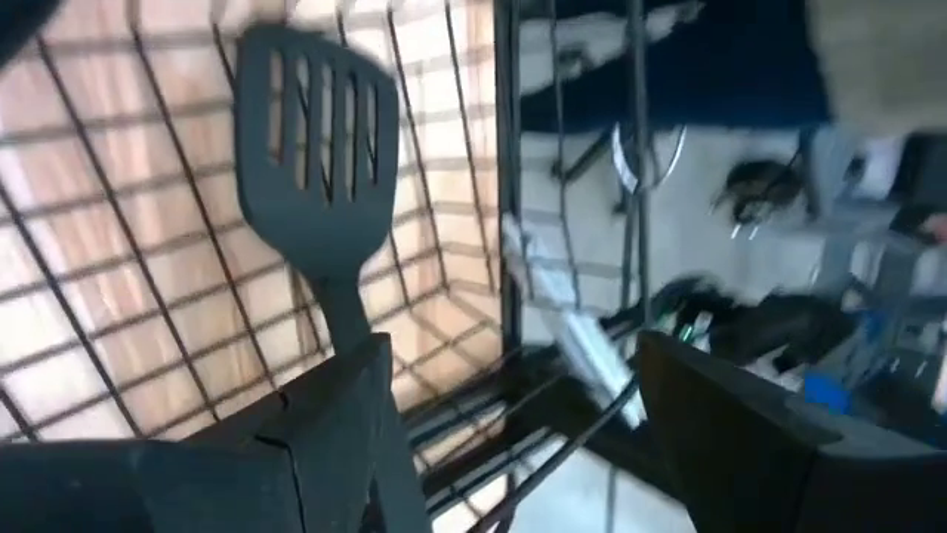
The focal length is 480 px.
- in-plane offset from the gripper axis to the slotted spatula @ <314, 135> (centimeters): left: 8.8, up: 3.8
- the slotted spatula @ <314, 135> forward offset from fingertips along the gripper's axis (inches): 5.5
